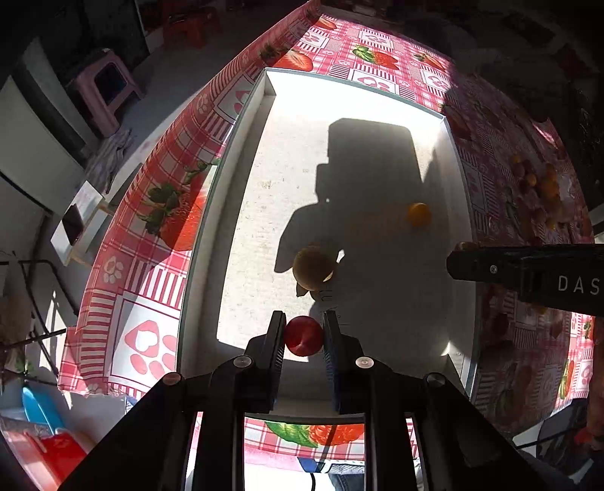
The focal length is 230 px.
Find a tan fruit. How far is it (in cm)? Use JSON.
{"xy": [312, 267], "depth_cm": 14.6}
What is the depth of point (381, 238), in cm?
18.0
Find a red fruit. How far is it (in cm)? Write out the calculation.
Position in the image: (303, 336)
Edge pixels: (303, 315), (303, 357)
Span in pixels = 357 − 315 = 42 px
Real span ≈ 2.1 cm
Distance = focal length × real span / span in pixels = 230 × 2.1 / 42 = 11.5 cm
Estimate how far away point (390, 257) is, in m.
0.177
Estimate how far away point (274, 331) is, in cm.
9.9
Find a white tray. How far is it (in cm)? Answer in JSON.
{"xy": [241, 125], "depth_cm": 16.8}
